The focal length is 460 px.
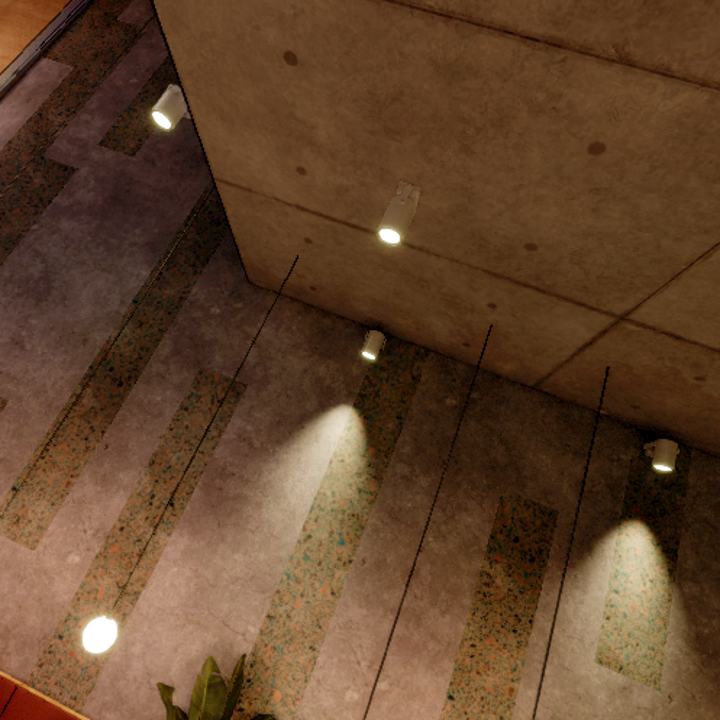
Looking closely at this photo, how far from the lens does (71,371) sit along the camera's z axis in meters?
4.35

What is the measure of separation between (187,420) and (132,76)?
15.3ft

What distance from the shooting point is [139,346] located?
4468mm

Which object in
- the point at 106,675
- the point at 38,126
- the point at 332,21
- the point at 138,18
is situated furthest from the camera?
the point at 138,18

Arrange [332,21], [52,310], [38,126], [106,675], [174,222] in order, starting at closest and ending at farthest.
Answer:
1. [332,21]
2. [106,675]
3. [52,310]
4. [174,222]
5. [38,126]

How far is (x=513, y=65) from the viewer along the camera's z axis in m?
1.92

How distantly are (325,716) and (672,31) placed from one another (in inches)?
175

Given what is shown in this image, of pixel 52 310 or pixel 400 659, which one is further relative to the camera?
pixel 52 310

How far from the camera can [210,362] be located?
14.6ft

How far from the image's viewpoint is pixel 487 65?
1956 millimetres

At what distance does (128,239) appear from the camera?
490cm

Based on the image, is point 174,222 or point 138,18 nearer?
point 174,222

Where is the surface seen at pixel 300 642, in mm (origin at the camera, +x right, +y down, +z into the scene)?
(-474, 2223, 3653)

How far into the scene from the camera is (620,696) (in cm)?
365

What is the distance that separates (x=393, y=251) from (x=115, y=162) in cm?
395

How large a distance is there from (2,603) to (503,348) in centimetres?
462

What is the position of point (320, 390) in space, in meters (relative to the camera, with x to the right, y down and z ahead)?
(-0.38, 0.29, 4.40)

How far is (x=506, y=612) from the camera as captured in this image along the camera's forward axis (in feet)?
12.5

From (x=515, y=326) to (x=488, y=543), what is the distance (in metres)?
1.85

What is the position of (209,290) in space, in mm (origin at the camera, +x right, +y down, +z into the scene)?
(-1566, -723, 4727)

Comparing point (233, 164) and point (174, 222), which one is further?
point (174, 222)

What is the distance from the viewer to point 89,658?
3.53 meters

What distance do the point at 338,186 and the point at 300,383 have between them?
203 cm
